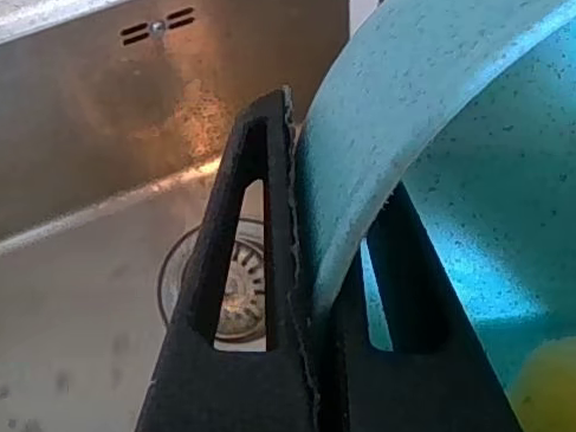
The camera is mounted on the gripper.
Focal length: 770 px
Q: Range to the spot at (327, 14)? No need to be exact.
A: about 550 mm
Q: Given the spot at (88, 77) and the spot at (124, 259), return the one closer to the camera.
A: the spot at (88, 77)
Q: Is the spot at (78, 266) in front of the spot at (4, 59), as seen from the camera? Yes or no?
A: no
Q: In three-dimensional space, how far apart are the spot at (214, 43) and the spot at (124, 259)? No need to be exact.
A: about 184 mm
Q: What distance separates the spot at (169, 65) from the camera? No need to be exact.
A: about 511 mm
Q: What is the depth value of the spot at (214, 43)? No need to be exact.
A: about 515 mm
